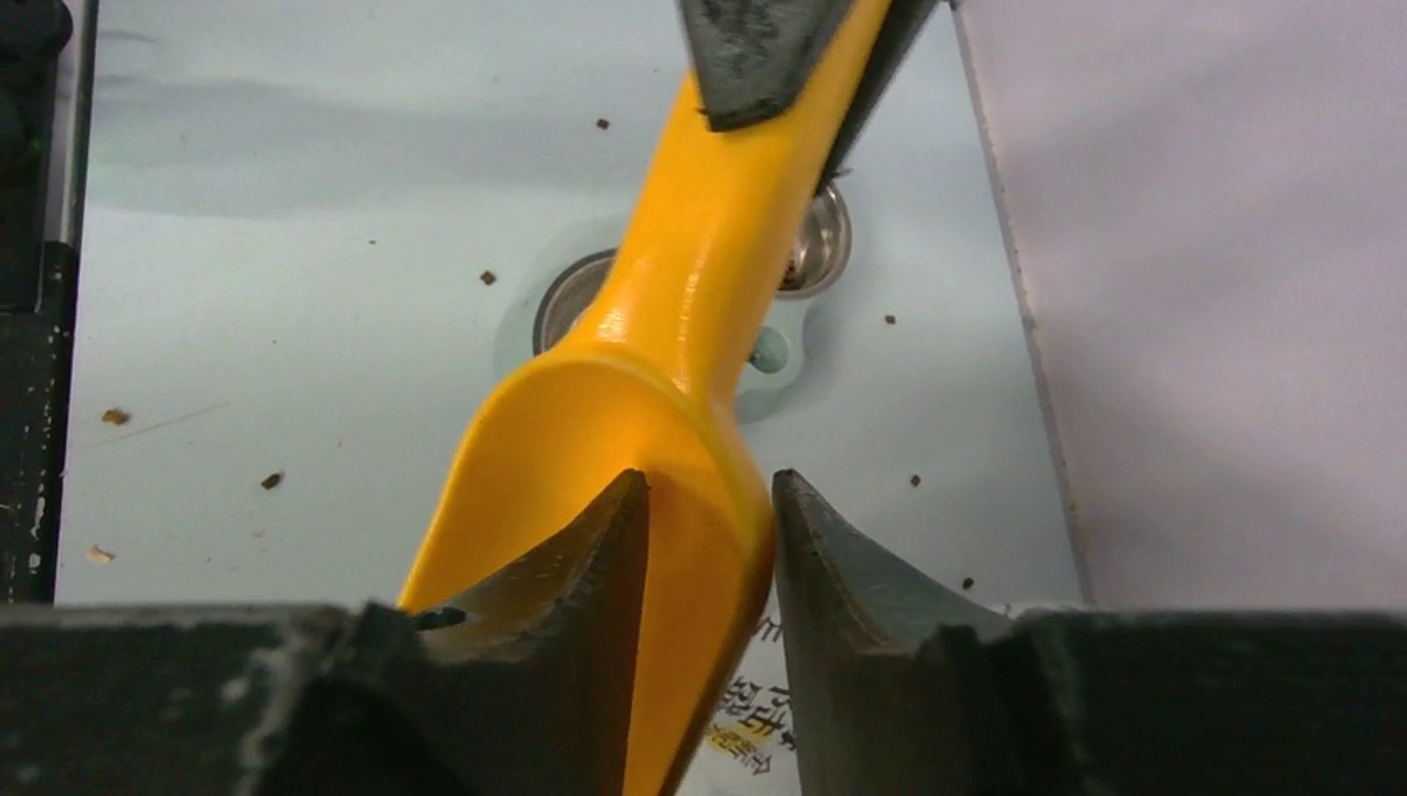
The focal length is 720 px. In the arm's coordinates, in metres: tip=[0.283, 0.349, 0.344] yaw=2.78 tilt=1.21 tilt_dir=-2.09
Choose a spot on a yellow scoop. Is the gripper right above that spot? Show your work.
Yellow scoop: pixel (618, 405)
Where the gripper would land: (706, 485)
Gap right in the image: about -0.021 m
Gap up in the image: about 0.012 m
Image right, in the arm's axes = (cos(yaw), sin(yaw)) = (cos(2.78), sin(2.78)) = (-0.935, 0.354)
Image up, in the arm's axes = (-sin(yaw), cos(yaw)) = (-0.354, -0.935)
Move = gap right * image right + gap up * image up = -0.021 * (-0.935, 0.354) + 0.012 * (-0.354, -0.935) = (0.015, -0.019) m
Target = tip + move = (0.283, 0.349) + (0.015, -0.019) = (0.298, 0.330) m
Distance to move = sqrt(0.015^2 + (-0.019)^2) = 0.024 m
Lined up (within 0.02 m)? 0.024 >= 0.02, so no
